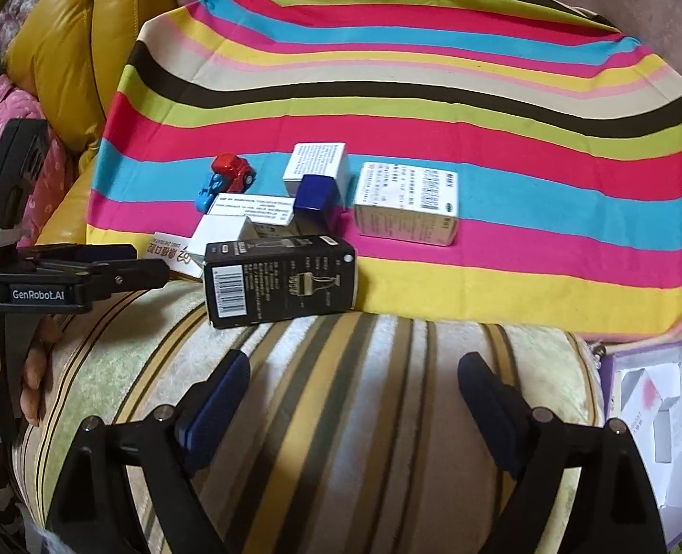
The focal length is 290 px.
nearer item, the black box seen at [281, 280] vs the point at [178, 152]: The black box seen at [281, 280]
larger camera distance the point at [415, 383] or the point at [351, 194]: The point at [351, 194]
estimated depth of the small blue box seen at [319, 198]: 175 millimeters
